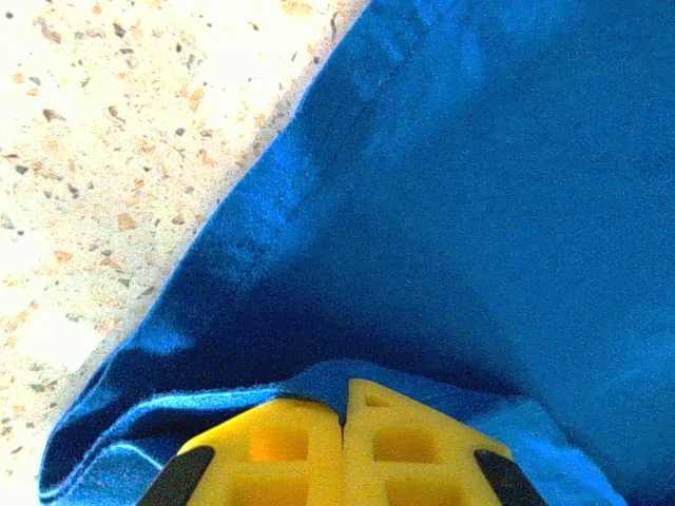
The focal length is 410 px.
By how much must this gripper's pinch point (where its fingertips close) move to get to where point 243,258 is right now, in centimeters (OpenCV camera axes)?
(-2.9, -3.2, 2.7)

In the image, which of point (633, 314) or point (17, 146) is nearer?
point (17, 146)

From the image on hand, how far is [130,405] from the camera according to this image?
0.390ft

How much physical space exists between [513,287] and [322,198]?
10.1 cm

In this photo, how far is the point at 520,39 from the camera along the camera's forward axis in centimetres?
12.8

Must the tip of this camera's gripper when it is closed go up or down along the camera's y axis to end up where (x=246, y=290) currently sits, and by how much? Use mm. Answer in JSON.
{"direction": "up", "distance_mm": 23}

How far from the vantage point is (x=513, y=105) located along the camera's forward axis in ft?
0.454

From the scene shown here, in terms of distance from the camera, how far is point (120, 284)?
11.0 centimetres

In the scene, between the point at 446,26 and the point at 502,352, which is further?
the point at 502,352

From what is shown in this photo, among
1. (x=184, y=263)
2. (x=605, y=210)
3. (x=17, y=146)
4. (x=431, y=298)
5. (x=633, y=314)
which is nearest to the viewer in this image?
(x=17, y=146)

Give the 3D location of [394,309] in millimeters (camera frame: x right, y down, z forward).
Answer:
(21, 21, 154)

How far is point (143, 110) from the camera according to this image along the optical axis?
9.6 cm

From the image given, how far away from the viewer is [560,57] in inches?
5.42

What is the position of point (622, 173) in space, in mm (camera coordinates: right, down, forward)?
(122, -34, 174)

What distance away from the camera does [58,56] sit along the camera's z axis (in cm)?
8.6

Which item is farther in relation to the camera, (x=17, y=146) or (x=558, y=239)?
(x=558, y=239)

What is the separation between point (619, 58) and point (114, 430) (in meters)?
0.203

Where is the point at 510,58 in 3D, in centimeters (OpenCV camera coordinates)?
(5.5, -6.2, 13.0)

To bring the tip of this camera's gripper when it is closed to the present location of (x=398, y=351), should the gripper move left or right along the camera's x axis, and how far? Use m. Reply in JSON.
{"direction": "right", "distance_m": 0.023}

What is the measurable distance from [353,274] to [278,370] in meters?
0.043

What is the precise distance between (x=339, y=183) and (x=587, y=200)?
11.7 centimetres

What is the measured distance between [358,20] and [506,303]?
12.9cm

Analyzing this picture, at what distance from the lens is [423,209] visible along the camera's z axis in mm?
141

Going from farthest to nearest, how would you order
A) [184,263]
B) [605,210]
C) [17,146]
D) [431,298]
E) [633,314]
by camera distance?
[633,314], [605,210], [431,298], [184,263], [17,146]

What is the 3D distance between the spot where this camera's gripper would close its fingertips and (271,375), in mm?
55

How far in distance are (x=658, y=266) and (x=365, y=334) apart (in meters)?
0.174

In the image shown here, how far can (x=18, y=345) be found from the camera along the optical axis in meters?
0.105
